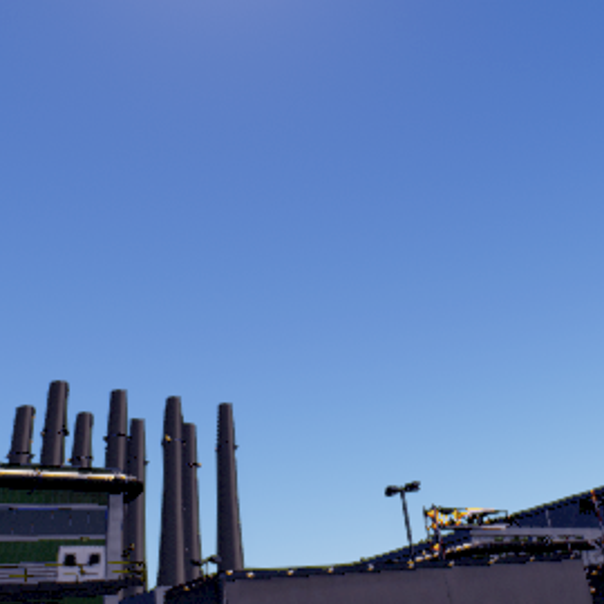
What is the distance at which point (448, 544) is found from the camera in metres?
70.9

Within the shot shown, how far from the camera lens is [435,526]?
45305 mm

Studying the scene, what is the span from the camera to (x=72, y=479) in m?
48.4

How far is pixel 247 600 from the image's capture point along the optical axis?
1826cm

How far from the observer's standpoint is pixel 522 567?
81.1 feet

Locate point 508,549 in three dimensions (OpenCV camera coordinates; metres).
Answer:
(20.00, 22.72, 69.64)

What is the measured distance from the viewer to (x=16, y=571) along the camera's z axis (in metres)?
46.2

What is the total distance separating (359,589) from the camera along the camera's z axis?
20.3 metres

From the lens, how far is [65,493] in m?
49.6

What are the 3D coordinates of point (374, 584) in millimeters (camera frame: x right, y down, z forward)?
(2166, 7509, 20710)

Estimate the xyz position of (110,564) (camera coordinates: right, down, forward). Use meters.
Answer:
(-11.51, 15.96, 49.53)

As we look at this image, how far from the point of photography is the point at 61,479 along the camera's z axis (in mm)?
47990
